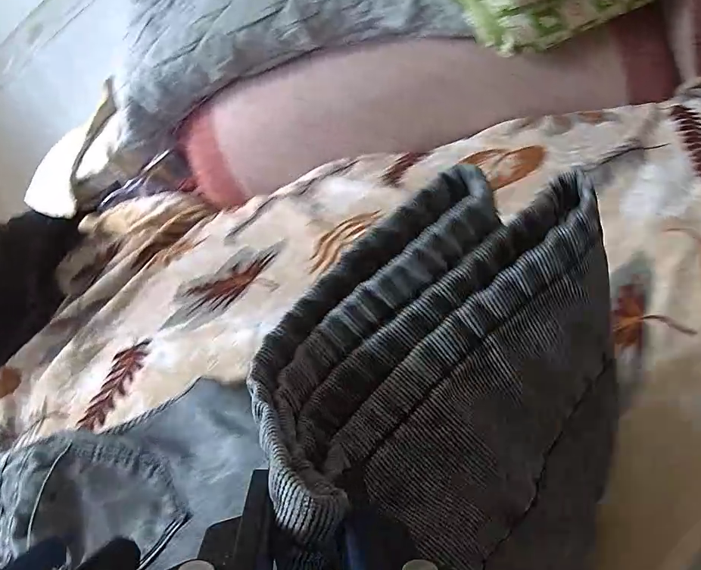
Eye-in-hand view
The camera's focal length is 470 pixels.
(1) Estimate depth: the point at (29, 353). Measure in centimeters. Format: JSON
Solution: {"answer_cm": 54.5}
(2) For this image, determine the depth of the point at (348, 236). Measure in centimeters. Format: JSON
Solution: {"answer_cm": 48.9}
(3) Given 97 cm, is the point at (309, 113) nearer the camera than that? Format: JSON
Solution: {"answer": true}
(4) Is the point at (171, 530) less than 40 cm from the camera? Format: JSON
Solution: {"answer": true}
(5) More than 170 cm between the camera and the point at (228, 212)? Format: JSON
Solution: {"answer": false}
